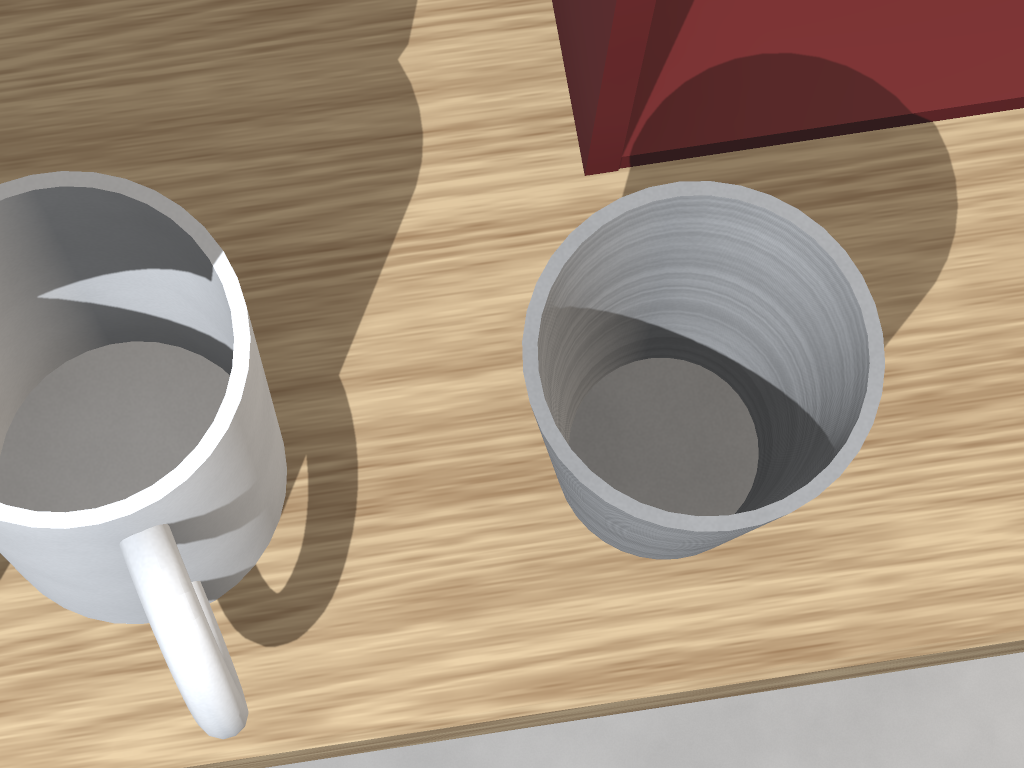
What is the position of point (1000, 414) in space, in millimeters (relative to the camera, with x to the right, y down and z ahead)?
(113, 7, 545)

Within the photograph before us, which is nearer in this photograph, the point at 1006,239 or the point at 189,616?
the point at 189,616

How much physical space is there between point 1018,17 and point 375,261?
16.4 centimetres

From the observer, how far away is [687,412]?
538 millimetres

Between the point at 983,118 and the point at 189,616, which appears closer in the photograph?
the point at 189,616

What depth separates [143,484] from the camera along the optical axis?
0.530m

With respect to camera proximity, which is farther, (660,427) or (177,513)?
(660,427)

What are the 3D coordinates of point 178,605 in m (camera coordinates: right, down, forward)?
(-0.061, 0.041, 0.432)

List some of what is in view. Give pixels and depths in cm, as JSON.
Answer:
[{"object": "cup", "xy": [699, 365], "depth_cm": 54.1}]

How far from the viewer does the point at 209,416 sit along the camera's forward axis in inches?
21.05

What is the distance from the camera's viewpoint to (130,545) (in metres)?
0.436

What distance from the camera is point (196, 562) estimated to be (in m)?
0.483

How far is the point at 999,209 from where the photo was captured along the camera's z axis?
1.829 ft

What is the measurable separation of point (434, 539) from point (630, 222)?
0.102m

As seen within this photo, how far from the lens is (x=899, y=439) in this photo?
1.780 ft

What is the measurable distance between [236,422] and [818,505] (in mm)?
162

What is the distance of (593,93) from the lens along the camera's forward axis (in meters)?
0.516

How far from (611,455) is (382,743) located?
0.274 feet
